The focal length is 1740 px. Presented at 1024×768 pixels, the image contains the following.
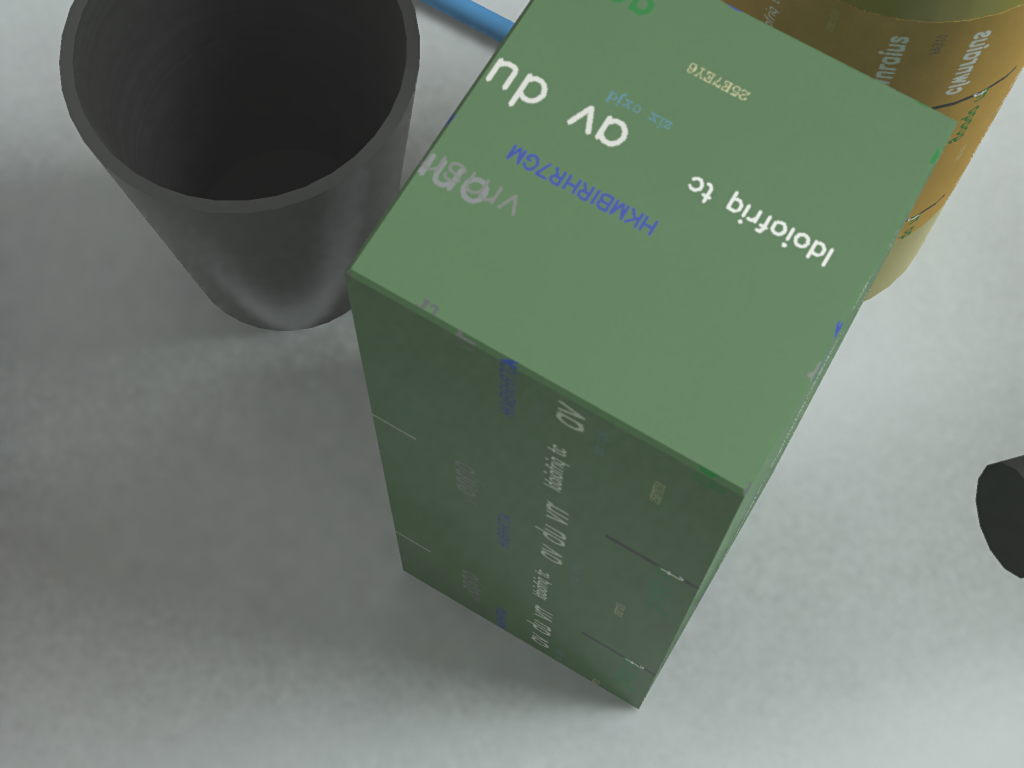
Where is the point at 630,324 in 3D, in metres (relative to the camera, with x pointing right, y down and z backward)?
(0.018, -0.009, -0.264)

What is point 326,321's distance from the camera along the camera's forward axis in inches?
18.57

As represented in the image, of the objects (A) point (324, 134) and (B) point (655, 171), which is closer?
(B) point (655, 171)

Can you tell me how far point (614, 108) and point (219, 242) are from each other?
146mm

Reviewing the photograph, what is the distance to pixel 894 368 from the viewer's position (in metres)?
0.471

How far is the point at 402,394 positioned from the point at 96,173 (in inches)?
8.37

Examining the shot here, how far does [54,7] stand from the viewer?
1.658ft

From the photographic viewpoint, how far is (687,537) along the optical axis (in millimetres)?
289

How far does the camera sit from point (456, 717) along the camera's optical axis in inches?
17.23

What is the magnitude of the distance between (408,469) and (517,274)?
9.5 centimetres

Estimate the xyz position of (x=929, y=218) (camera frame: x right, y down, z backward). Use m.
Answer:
(0.105, -0.042, -0.440)

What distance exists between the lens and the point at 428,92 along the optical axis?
0.497 metres

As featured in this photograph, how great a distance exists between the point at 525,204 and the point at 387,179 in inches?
5.55

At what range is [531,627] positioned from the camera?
16.65 inches

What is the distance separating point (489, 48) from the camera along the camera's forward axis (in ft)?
1.648

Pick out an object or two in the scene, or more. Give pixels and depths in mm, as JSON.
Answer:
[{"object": "cup", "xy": [250, 135], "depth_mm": 477}]

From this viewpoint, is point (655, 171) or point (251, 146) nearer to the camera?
point (655, 171)
